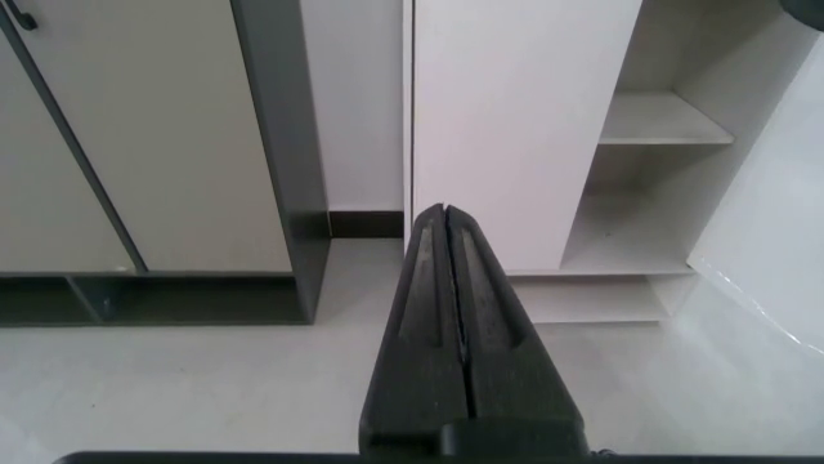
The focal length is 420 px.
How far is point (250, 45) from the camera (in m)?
0.499
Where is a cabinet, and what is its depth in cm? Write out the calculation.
Pixel: (516, 129)
Endpoints: (411, 161), (744, 161)
Apparent span = 744 - 411 = 333 px
Real span ~ 50.2 cm
Distance = focal length * real span / apparent span = 420 * 50.2 / 333 = 63.3 cm
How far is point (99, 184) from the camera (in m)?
0.616
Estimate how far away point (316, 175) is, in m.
0.866
